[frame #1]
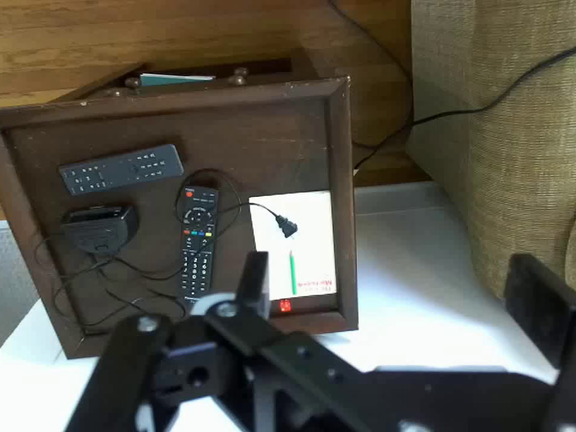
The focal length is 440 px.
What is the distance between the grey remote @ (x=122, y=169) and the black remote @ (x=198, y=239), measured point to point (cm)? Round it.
15
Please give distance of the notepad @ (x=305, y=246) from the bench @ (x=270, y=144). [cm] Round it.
17
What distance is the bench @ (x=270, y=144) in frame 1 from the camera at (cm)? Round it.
64
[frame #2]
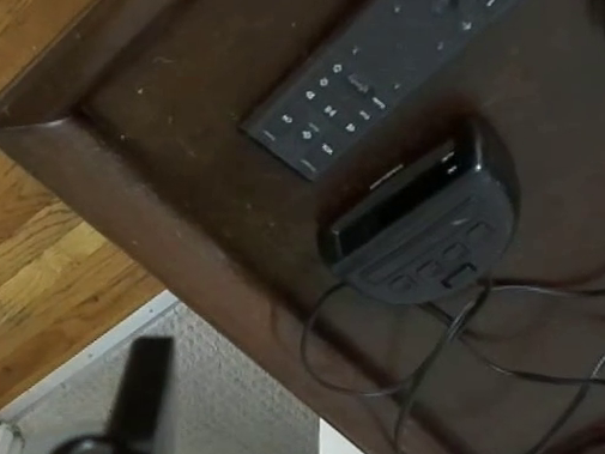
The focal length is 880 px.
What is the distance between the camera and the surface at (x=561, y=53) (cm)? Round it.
41
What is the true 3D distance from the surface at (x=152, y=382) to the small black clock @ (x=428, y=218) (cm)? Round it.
29
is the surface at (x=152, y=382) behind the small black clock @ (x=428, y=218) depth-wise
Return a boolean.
False
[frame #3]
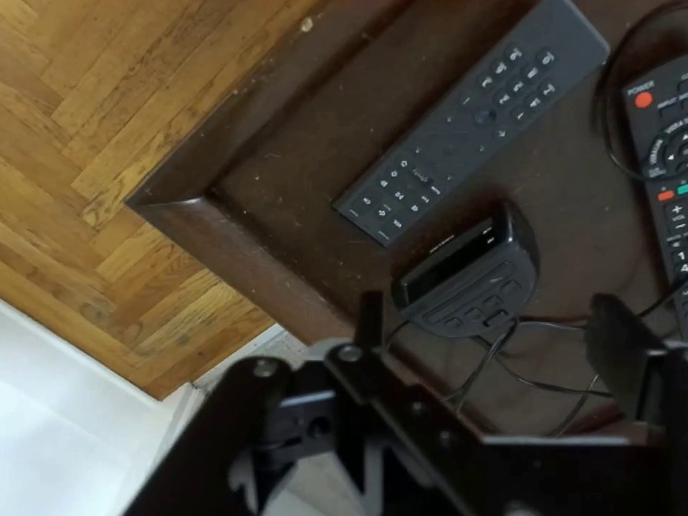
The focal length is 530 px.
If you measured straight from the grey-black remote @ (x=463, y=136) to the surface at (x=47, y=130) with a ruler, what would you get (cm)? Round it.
109
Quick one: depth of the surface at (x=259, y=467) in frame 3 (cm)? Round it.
10
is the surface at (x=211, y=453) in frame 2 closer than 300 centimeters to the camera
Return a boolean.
True
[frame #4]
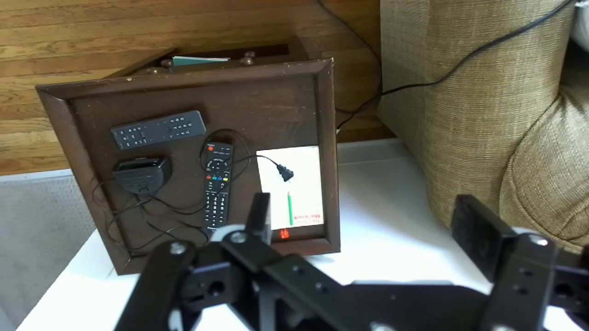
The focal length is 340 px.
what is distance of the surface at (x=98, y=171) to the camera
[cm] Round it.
67
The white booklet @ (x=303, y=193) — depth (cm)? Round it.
71
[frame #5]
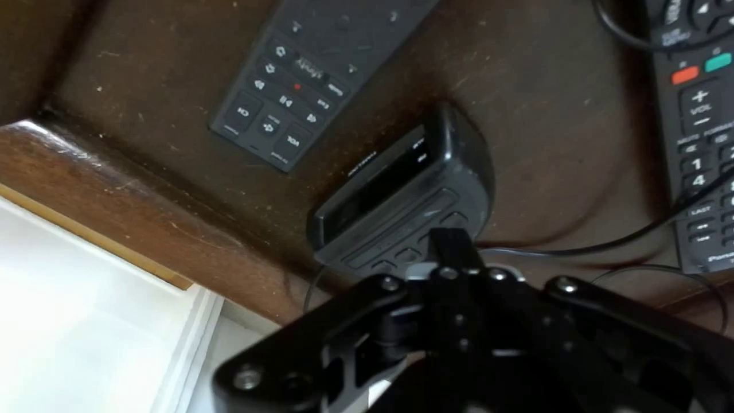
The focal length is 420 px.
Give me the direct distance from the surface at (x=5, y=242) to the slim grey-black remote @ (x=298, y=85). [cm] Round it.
140
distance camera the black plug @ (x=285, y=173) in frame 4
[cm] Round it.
68
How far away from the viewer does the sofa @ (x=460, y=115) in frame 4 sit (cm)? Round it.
64
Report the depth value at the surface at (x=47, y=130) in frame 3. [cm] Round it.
113
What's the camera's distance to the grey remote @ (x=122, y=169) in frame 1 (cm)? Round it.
63
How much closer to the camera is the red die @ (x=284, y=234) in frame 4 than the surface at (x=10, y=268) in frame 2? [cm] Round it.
63
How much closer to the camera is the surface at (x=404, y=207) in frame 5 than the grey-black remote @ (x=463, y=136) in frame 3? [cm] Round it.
10
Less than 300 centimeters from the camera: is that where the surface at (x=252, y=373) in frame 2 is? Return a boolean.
True
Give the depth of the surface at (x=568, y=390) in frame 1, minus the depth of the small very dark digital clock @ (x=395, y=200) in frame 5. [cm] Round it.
-11
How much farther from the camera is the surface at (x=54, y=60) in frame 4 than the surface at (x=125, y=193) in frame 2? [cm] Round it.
78
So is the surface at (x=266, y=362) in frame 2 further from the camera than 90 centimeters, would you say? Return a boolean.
False
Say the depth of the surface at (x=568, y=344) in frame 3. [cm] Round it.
40
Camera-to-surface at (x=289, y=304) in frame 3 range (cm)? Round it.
37
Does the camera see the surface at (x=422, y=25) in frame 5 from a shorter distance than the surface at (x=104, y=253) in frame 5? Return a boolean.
True
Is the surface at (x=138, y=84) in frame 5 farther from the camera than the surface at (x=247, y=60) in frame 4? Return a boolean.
False
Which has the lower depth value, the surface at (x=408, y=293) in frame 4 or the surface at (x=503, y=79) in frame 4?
surface at (x=408, y=293) in frame 4
